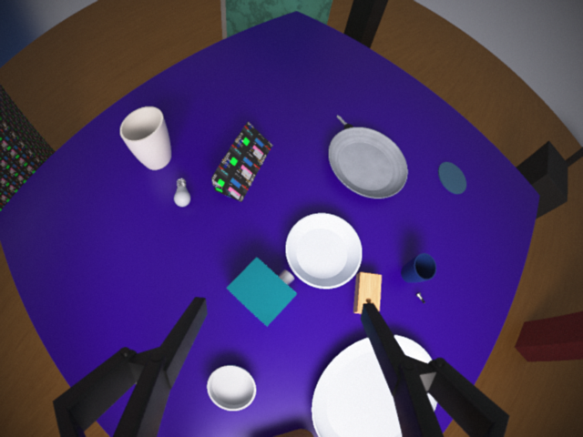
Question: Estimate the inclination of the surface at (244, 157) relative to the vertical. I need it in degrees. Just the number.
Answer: 50

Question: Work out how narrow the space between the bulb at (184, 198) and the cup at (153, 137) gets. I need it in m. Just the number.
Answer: 0.054

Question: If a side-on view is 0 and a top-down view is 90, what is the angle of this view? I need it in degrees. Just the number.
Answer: 67

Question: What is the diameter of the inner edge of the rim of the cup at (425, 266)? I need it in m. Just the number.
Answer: 0.043

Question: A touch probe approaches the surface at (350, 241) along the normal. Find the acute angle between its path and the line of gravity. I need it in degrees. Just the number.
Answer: 49

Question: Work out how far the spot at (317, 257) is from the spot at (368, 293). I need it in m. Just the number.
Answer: 0.106

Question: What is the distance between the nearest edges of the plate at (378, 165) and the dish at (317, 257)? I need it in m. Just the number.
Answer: 0.064

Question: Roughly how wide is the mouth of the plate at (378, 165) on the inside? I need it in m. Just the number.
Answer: 0.170

